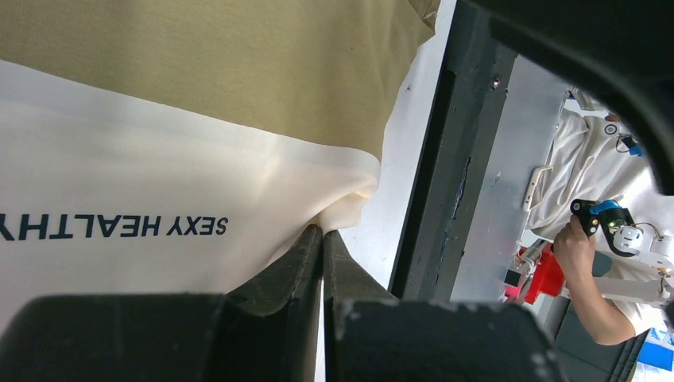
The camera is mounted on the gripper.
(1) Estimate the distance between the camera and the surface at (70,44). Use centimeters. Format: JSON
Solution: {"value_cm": 8.0}
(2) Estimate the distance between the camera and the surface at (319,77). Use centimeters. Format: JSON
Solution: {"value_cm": 14.4}
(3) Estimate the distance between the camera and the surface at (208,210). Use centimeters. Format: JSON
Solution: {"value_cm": 12.3}
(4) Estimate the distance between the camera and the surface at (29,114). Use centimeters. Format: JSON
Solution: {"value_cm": 7.9}
